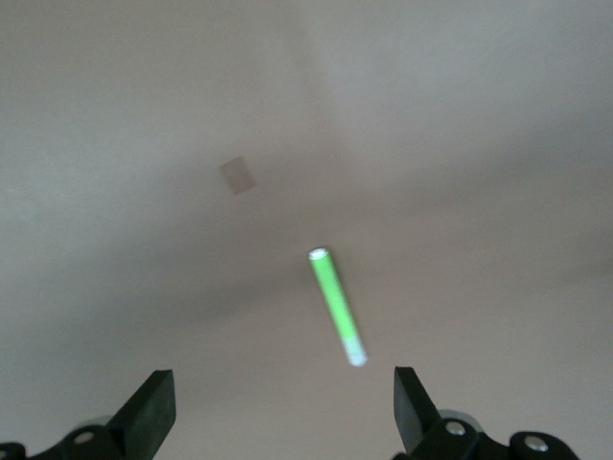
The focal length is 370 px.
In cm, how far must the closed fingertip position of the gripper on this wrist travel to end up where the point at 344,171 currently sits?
20.8

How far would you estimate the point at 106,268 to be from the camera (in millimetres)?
368

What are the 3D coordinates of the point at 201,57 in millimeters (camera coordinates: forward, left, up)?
(303, 89, 145)

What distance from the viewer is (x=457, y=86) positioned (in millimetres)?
305

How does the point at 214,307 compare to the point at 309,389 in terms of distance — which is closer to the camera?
the point at 214,307

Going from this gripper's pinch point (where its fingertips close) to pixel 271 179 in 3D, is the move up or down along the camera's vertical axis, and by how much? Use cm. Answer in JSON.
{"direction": "up", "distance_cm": 11.1}

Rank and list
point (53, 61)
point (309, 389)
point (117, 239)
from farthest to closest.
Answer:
point (309, 389) → point (117, 239) → point (53, 61)

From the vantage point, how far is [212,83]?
0.309m

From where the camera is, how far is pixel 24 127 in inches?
12.80

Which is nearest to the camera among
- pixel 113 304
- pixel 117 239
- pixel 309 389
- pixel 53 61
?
pixel 53 61

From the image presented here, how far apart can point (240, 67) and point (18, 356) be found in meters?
0.390

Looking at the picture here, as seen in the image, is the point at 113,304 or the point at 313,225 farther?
the point at 113,304

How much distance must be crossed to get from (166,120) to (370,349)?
297mm

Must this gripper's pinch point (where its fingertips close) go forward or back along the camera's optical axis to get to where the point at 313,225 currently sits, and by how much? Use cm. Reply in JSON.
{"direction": "forward", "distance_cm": 18.3}

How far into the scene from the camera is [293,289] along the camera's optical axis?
0.369m

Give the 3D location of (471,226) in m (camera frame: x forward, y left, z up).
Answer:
(0.344, -0.151, 0.007)

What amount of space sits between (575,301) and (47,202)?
0.520 m

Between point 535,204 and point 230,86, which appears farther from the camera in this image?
point 535,204

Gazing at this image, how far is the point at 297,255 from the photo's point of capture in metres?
0.358

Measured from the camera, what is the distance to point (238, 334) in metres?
0.388

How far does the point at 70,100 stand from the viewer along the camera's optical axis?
31.6cm

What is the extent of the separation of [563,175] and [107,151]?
407 millimetres

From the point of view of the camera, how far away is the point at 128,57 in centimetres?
30.4

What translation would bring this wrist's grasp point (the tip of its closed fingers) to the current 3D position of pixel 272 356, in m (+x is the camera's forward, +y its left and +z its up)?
(0.231, 0.029, -0.069)

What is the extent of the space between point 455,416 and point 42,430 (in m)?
0.481

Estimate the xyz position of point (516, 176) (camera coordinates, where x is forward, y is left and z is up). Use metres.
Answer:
(0.328, -0.184, 0.051)

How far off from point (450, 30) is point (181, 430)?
492 millimetres
